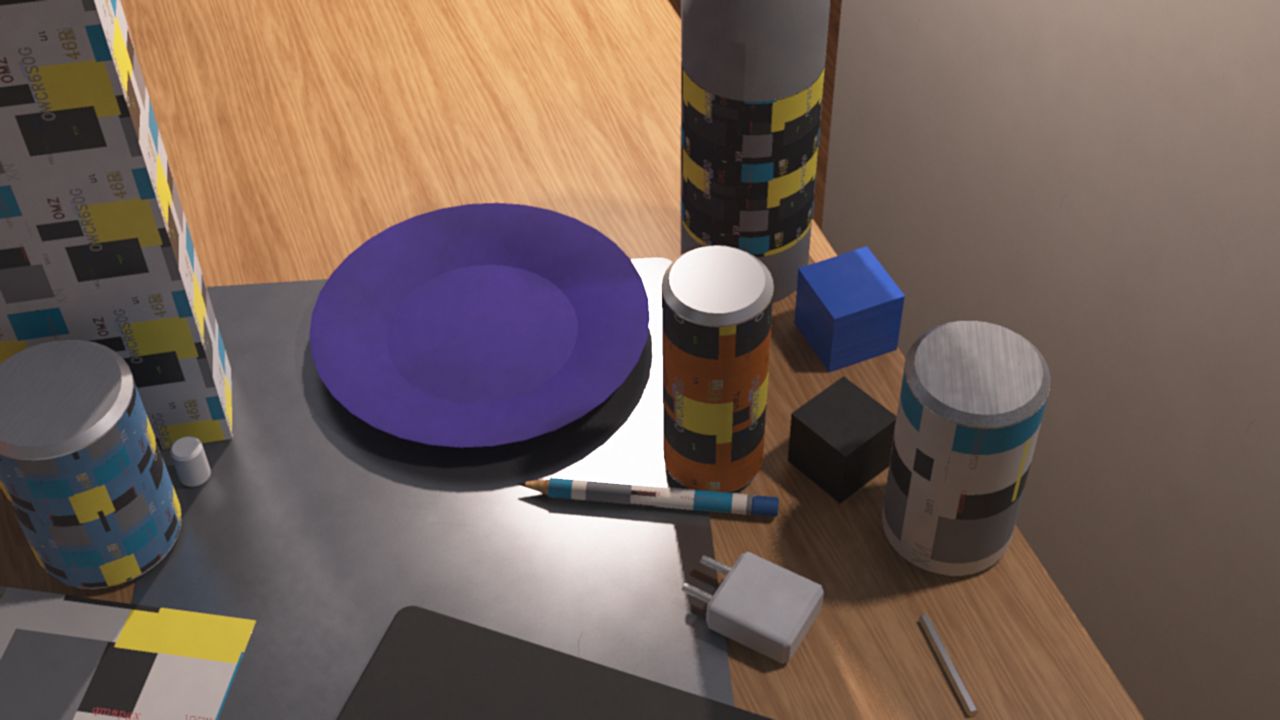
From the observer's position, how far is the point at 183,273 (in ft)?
2.595

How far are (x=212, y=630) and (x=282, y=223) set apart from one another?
0.973 feet

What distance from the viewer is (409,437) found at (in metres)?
0.851

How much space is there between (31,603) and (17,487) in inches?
3.28

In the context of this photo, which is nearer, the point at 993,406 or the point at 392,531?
the point at 993,406

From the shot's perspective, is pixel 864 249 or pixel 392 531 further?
pixel 864 249

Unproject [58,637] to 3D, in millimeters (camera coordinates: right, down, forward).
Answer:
(-284, 135, 789)

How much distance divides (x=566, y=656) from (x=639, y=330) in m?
0.212

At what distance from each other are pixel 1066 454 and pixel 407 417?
0.633m

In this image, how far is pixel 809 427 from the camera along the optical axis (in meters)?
0.824

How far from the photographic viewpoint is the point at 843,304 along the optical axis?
2.877 ft

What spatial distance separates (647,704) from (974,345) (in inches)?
8.82

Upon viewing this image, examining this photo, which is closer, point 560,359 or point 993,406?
point 993,406

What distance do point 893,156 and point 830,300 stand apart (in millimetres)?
608

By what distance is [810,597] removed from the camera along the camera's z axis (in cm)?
77.4

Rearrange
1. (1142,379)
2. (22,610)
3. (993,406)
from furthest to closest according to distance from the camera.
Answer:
(1142,379) → (22,610) → (993,406)

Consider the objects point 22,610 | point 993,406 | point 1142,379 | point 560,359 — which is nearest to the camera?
point 993,406

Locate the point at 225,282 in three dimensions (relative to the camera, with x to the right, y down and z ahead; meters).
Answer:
(-0.246, -0.046, 0.959)

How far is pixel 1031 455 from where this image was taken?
2.489ft

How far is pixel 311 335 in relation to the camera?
90.3 cm

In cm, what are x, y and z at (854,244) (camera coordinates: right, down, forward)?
(21.3, -11.4, 160.1)

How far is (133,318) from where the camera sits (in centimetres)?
79.7

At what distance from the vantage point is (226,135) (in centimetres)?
105.2
